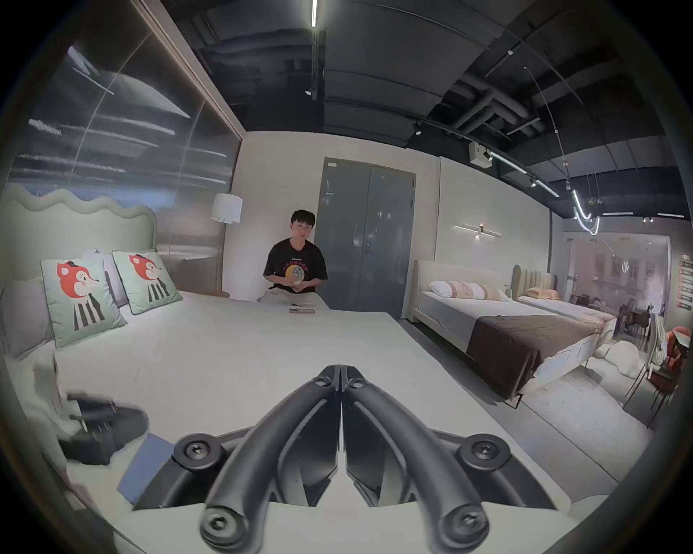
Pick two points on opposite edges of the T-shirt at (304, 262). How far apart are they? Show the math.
Physical size ≈ 49.8 cm
Edges: (269, 254), (325, 268)
Size in the image = √((325 - 269)² + (268 - 254)²) = 58 px
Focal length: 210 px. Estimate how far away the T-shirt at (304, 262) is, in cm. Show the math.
Distance from the camera = focal length · physical size / size in the image = 210 · 49.8 / 58 = 180.3 cm
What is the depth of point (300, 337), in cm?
87.9
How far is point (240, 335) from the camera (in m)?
0.782
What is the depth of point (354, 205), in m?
2.862
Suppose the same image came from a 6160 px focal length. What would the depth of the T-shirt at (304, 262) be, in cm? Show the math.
Distance from the camera = focal length · physical size / size in the image = 6160 · 49.8 / 58 = 5289.1 cm
